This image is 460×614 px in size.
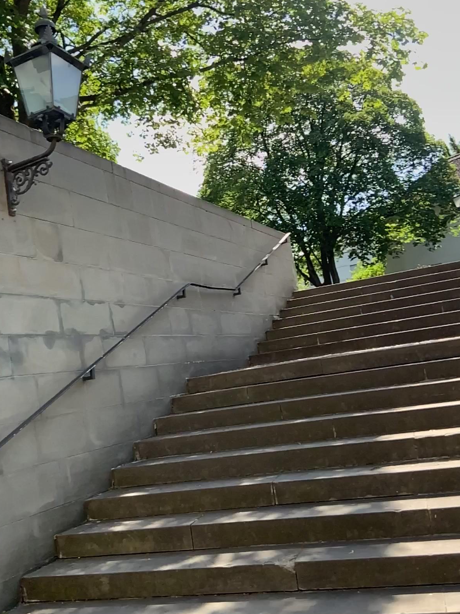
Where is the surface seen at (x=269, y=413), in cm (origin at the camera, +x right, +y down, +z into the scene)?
(32, 85, 498)

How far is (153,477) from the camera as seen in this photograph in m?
4.44

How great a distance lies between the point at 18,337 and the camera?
414 cm

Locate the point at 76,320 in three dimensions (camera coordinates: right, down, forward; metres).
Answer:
(-1.18, 0.10, 4.78)

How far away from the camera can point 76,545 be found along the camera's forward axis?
3.84m

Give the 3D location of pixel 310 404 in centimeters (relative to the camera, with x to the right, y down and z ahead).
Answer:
(64, 78, 494)

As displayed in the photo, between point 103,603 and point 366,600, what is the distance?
1.44 metres

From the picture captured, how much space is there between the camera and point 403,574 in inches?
123

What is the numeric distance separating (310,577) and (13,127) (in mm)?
3575

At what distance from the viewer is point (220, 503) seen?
13.1ft

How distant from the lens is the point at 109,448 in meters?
4.76

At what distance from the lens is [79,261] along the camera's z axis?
16.3ft

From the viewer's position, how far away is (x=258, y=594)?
320 centimetres

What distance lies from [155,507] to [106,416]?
1.00 m

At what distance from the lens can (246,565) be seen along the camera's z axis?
11.2ft

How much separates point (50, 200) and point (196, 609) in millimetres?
3204
